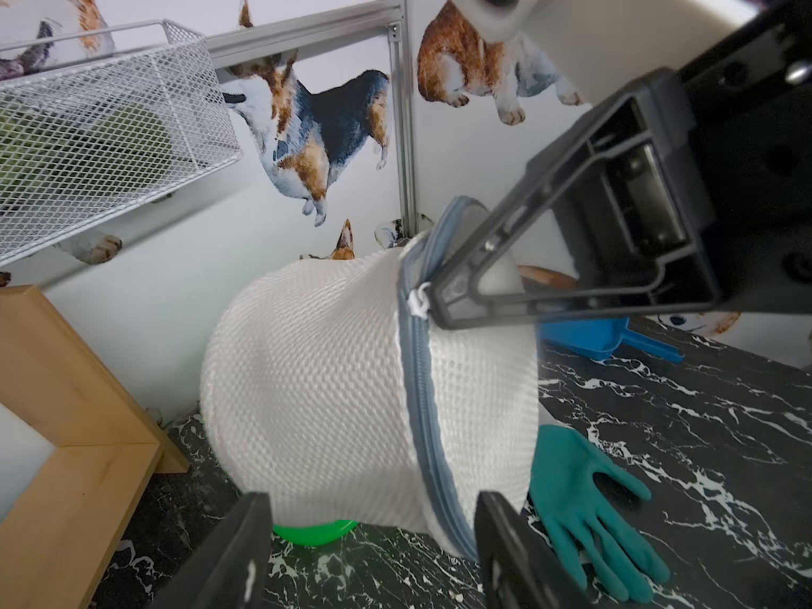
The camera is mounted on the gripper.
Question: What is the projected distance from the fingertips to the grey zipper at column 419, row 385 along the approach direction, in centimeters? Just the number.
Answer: 3.7

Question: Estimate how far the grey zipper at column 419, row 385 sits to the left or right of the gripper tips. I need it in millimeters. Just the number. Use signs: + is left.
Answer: -15

